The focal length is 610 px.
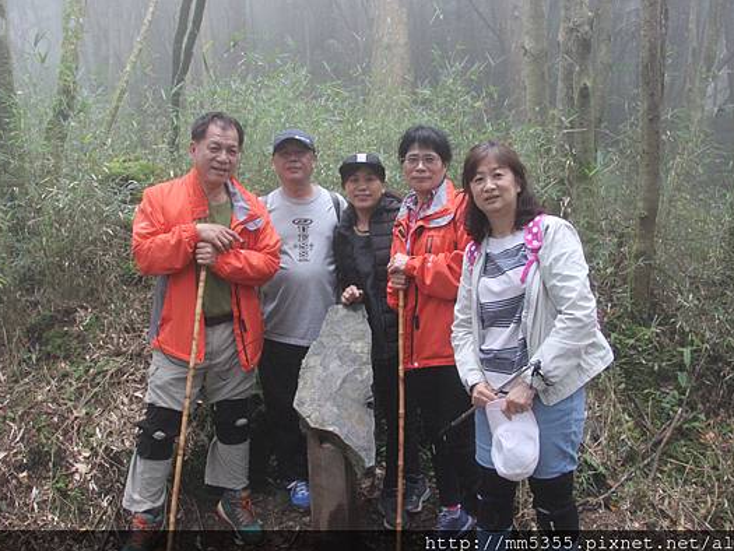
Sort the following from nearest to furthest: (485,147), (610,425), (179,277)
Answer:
(485,147) → (179,277) → (610,425)

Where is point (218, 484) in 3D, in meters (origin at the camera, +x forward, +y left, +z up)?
(3.29, 0.80, -1.12)

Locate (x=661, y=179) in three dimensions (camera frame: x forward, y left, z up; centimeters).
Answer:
(487, -233, 76)

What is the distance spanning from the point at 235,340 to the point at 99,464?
1141 millimetres

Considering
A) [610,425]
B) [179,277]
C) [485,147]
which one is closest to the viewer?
[485,147]

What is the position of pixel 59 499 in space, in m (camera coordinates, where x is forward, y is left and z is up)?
(3.28, 1.65, -1.21)

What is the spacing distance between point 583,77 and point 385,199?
245 cm

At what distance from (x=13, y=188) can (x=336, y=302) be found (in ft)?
8.19

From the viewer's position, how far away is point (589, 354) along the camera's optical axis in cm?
235

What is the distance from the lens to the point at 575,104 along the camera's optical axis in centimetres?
493

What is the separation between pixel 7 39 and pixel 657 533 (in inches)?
217

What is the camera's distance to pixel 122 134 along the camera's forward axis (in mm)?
5556

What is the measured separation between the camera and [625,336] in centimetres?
429

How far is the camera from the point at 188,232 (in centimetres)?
289

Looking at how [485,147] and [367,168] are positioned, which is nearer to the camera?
[485,147]

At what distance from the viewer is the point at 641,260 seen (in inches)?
167

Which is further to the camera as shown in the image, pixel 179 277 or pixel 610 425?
pixel 610 425

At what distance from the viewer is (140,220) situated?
118 inches

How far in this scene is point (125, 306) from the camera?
419 cm

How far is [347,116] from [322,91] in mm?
618

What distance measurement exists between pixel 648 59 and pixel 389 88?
351cm

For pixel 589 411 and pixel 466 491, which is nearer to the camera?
pixel 466 491

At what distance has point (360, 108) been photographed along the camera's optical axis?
6345 millimetres
